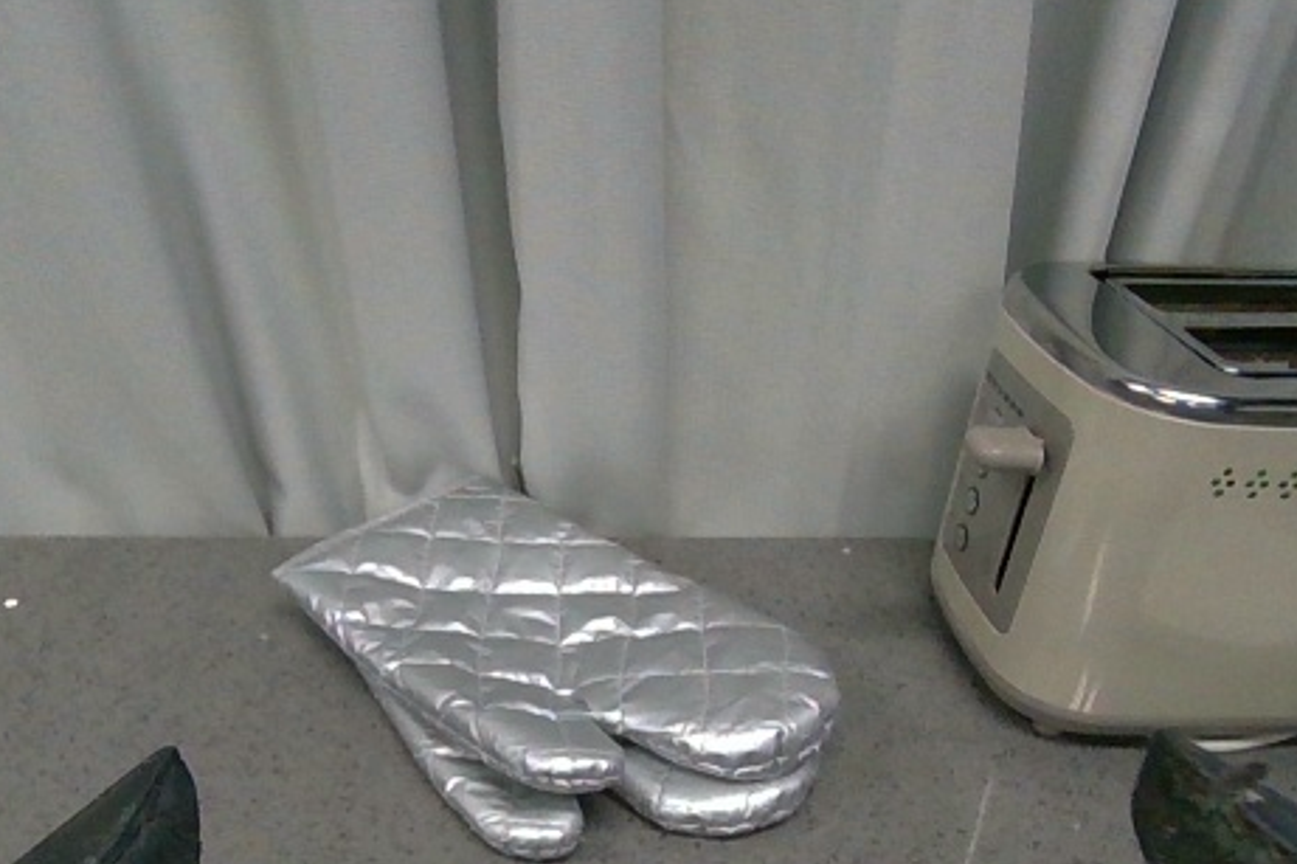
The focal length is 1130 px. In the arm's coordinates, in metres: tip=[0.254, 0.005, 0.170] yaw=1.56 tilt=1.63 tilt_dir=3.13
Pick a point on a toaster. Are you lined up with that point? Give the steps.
Toaster: at (1197, 530)
Going straight down, the gripper lands: below the picture
Offset right in the picture ~ 0.261 m
Offset up in the picture ~ 0.332 m
Picture right, in the arm's axes = (cos(yaw), sin(yaw)) = (cos(1.56), sin(1.56)) = (0.011, 1.000)
Picture up, in the arm's axes = (-sin(yaw), cos(yaw)) = (-1.000, 0.011)
Move = offset right * picture right + offset up * picture up = 0.261 * (0.011, 1.000) + 0.332 * (-1.000, 0.011) = (-0.329, 0.265) m
New position = tip + move = (0.254, 0.005) + (-0.329, 0.265) = (-0.075, 0.270) m
Length of the move = sqrt((-0.329)**2 + 0.265**2) = 0.422 m
Lined up (within 0.02 m)? 0.422 >= 0.02, so no
